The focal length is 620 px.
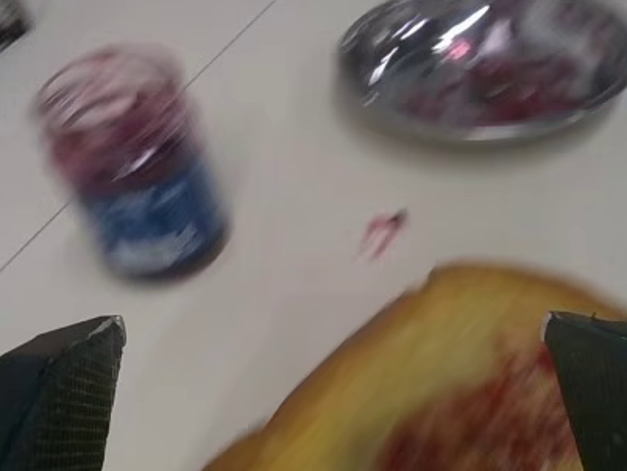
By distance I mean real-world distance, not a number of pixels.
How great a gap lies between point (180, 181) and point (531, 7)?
21.3 centimetres

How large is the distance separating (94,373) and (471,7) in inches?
12.34

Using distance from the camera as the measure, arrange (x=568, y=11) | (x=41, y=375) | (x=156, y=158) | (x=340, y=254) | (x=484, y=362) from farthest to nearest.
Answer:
(x=568, y=11) > (x=340, y=254) > (x=156, y=158) > (x=484, y=362) > (x=41, y=375)

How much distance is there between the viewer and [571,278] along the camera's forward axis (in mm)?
231

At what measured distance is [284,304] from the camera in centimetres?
24.0

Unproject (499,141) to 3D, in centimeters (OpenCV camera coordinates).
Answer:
(8.5, -4.3, 29.1)

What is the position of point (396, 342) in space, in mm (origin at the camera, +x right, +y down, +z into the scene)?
(26, 34, 197)

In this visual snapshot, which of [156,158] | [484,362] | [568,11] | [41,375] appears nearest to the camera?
[41,375]

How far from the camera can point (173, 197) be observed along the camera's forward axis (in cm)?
22.8

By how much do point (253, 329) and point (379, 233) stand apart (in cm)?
6.8

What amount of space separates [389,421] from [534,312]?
5.9 cm

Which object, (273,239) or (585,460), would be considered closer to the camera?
(585,460)

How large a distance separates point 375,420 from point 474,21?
0.241m

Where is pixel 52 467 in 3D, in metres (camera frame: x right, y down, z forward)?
(-0.030, 0.027, 0.068)

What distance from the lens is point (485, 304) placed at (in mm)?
201

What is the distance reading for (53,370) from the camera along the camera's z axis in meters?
0.071

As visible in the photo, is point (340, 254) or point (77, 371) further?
point (340, 254)

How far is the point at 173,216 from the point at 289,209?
62mm

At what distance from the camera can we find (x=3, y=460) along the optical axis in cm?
5.9

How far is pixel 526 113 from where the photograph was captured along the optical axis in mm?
288

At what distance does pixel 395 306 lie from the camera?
0.211 m

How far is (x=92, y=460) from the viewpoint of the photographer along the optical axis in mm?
83

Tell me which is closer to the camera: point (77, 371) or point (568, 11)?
point (77, 371)
